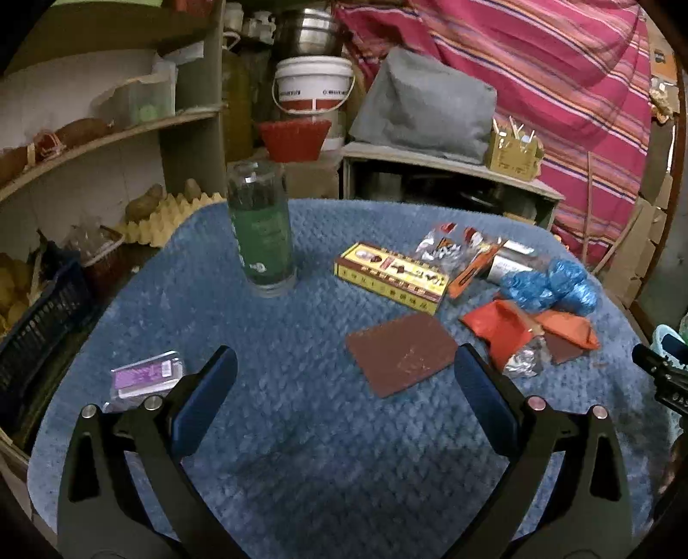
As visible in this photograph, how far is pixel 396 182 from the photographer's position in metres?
0.874

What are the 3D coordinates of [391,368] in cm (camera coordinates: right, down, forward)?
(3.7, 7.3, 19.4)

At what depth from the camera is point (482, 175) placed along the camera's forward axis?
0.694 metres

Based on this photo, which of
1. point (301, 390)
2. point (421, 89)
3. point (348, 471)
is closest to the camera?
point (348, 471)

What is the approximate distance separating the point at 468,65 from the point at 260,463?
1.328 meters

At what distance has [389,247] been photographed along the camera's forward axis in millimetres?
357

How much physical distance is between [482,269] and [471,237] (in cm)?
5.8

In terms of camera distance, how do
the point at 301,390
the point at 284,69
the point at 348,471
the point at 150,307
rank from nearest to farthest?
the point at 348,471, the point at 301,390, the point at 150,307, the point at 284,69

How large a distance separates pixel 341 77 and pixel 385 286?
0.888 m

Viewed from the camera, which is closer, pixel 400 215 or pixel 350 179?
pixel 400 215

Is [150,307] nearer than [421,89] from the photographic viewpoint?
Yes

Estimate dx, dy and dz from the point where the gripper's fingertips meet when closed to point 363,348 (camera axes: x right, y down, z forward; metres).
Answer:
(0.016, 0.026, 0.081)

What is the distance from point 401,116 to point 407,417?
2.937ft

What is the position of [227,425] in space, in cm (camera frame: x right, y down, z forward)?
(-8.3, 10.8, 15.4)

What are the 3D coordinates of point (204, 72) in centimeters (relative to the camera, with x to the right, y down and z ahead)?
(-39.7, -57.3, 51.5)

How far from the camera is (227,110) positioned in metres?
0.668

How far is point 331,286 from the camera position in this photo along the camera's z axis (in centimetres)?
29.3

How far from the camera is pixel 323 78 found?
2.469 feet

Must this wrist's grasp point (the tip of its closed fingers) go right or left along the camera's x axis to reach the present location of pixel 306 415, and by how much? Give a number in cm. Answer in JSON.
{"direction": "left", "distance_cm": 2.6}

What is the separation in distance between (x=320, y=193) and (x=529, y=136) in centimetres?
76.0

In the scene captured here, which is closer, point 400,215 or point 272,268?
point 272,268

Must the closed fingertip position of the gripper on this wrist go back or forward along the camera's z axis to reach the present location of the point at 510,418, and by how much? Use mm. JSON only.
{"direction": "back", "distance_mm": 70}

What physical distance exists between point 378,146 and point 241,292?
776 millimetres

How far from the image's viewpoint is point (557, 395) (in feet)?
0.536

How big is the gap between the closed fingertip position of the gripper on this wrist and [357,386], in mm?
81

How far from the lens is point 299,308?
26.1 centimetres

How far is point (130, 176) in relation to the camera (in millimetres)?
573
